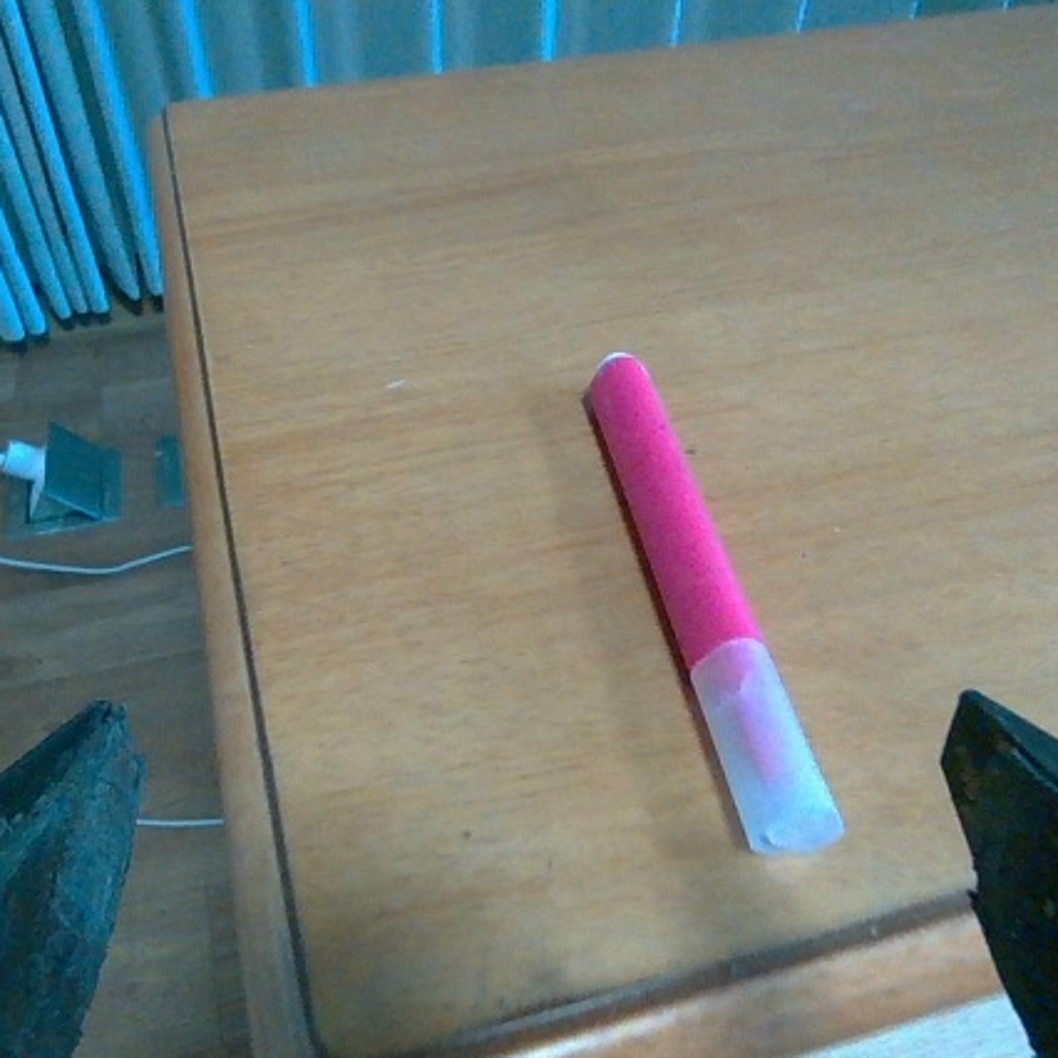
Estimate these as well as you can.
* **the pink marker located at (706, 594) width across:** 1.6 centimetres
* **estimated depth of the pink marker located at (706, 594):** 19.7 centimetres
